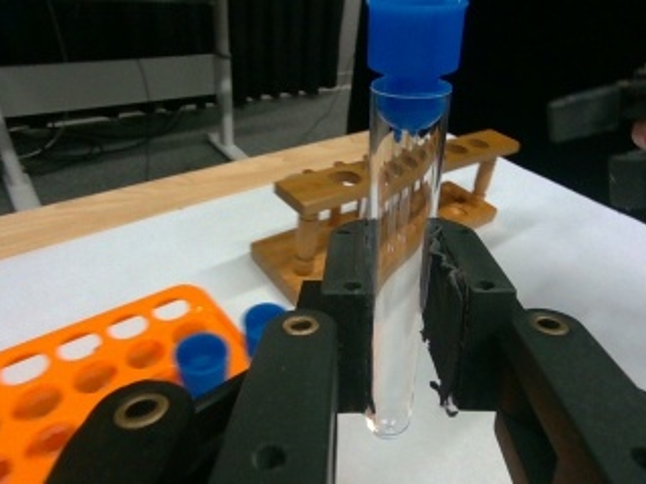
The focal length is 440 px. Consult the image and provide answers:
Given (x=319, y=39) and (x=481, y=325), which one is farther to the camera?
(x=319, y=39)

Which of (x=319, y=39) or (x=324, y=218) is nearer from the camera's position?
(x=324, y=218)

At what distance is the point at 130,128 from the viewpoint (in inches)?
80.00

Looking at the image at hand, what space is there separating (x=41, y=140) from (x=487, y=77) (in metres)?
1.71

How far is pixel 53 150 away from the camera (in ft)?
5.89

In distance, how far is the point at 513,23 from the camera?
102.5cm

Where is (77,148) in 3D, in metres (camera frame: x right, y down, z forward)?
(-0.978, -0.376, 1.832)

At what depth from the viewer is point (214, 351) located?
0.14 metres

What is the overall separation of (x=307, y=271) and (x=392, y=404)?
0.740 ft

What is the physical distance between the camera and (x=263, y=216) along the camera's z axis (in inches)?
16.21

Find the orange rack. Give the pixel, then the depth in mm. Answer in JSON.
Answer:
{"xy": [51, 384], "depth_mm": 201}

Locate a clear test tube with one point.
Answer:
[404,202]

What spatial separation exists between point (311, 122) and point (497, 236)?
2.00m

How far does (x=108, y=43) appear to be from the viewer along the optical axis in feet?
5.95

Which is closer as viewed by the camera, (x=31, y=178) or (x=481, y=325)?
(x=481, y=325)

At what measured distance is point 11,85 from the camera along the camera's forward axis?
1406 millimetres

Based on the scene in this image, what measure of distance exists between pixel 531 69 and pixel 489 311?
1130 mm

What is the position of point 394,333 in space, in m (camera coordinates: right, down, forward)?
(0.015, 0.018, 0.087)

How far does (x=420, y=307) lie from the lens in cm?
8.6
